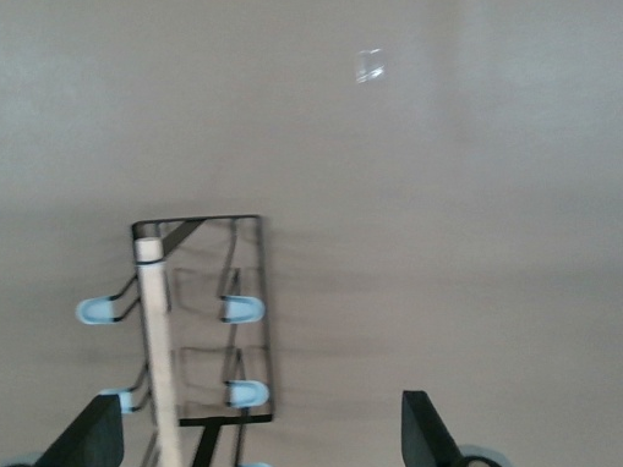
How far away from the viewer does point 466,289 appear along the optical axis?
1.662ft

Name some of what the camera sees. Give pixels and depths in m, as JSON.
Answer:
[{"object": "rod", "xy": [160, 377], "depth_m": 0.329}]

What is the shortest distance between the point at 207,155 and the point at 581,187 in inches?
15.02

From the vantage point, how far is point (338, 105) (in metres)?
0.465

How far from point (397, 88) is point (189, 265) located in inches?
10.86

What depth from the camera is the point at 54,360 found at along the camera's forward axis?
0.505 meters

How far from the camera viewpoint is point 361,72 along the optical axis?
1.508 ft

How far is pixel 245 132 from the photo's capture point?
46.6cm

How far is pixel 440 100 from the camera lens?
468 mm

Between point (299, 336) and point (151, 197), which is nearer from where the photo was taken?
point (151, 197)

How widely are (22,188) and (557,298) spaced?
1.866 ft

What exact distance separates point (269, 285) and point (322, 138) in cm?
16.1

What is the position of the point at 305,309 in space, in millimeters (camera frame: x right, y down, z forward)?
(-7, 81, 505)

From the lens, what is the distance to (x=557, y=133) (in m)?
0.479

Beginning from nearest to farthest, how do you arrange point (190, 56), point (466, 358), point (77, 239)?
point (190, 56)
point (77, 239)
point (466, 358)

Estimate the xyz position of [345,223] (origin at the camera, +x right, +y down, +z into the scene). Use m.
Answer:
(0.035, -0.011, 0.488)

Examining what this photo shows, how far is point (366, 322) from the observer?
51.0cm

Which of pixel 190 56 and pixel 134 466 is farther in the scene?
pixel 134 466
